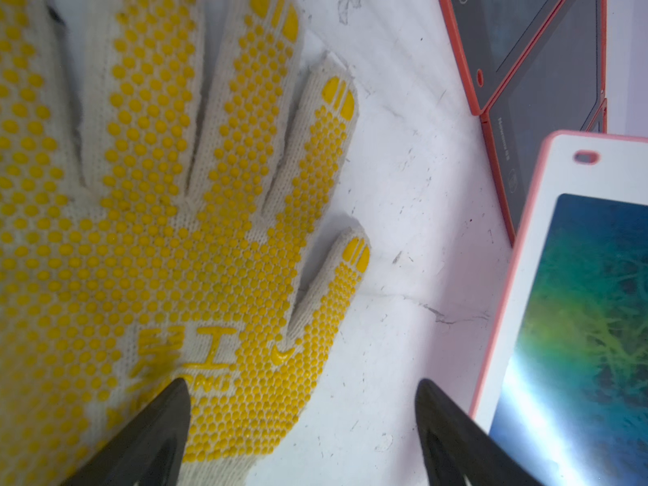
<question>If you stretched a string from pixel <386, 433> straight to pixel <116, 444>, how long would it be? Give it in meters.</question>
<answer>0.190 meters.</answer>
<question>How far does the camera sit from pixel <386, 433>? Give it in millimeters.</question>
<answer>204 millimeters.</answer>
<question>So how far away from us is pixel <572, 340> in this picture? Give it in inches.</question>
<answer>6.5 inches.</answer>
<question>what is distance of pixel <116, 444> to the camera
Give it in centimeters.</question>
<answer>6.4 centimeters.</answer>
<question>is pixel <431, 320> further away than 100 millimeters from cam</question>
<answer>Yes.</answer>
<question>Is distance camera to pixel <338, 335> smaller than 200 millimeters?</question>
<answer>Yes.</answer>
